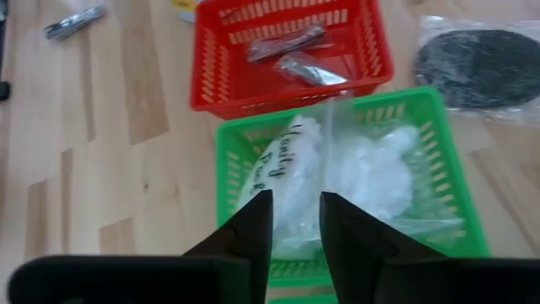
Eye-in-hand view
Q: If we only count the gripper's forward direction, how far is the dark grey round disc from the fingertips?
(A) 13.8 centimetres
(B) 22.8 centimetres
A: A
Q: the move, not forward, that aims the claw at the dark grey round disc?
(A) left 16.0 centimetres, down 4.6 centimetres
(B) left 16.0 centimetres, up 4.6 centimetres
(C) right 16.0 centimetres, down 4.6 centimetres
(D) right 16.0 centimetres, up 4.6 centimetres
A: D
